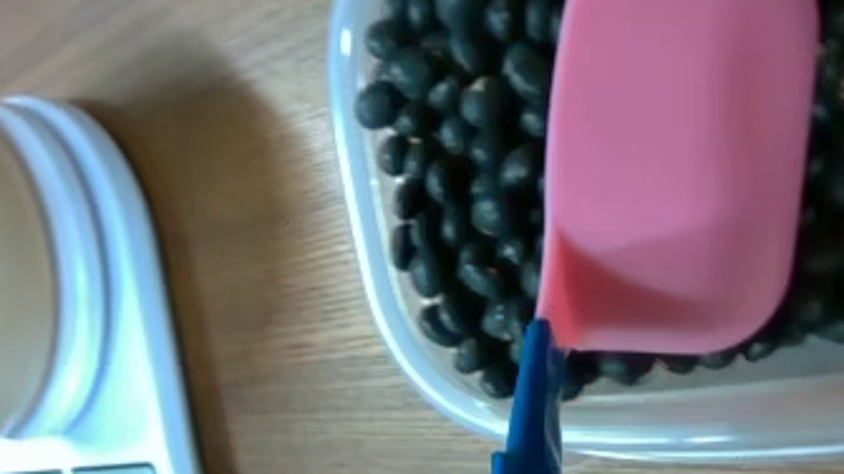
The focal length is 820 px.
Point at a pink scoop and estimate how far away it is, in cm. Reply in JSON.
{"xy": [681, 92], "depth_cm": 12.7}
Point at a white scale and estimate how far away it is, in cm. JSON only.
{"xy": [94, 470], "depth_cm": 34.1}
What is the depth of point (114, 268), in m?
0.31
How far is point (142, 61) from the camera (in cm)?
32.6
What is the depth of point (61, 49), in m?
0.36
